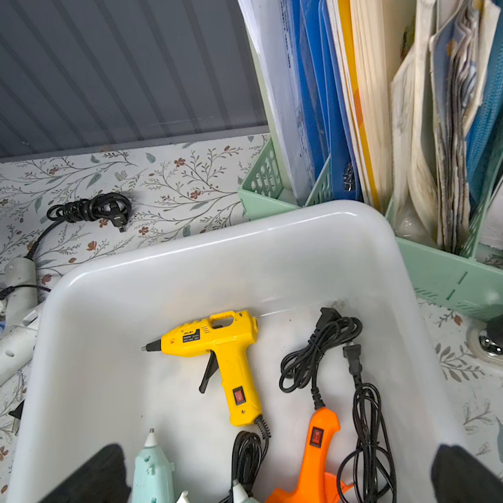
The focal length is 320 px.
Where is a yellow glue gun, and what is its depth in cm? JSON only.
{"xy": [221, 335], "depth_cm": 34.6}
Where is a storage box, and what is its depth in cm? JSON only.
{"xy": [106, 390], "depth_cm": 31.5}
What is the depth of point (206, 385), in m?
0.346
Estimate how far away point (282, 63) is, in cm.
27.7
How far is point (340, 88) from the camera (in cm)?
27.9
